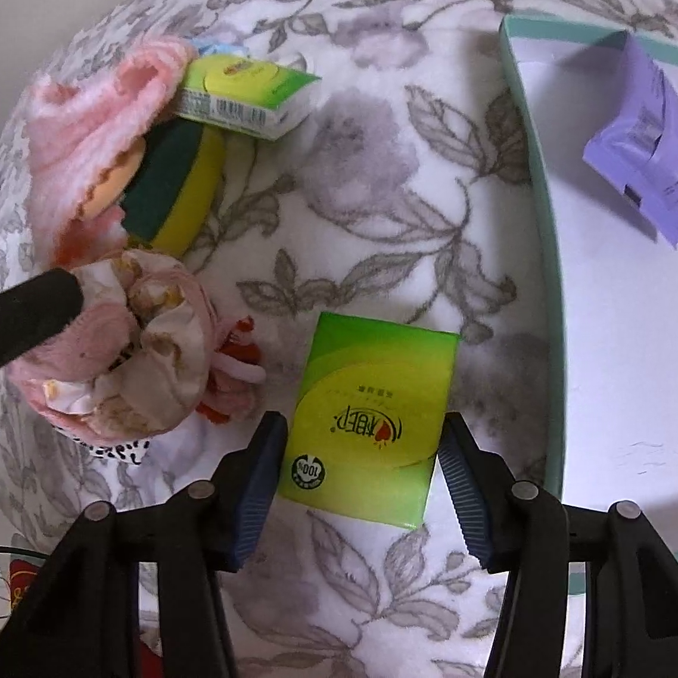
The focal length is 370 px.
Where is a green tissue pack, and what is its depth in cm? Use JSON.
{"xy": [376, 392], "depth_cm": 10.4}
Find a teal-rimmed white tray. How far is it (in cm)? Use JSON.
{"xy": [549, 238], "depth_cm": 10.7}
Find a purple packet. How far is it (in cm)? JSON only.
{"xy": [644, 142], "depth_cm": 8.0}
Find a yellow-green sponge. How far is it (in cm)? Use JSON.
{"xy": [179, 184], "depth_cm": 13.9}
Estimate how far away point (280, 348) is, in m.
0.149
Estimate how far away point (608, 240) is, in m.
0.118
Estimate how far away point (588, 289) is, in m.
0.119
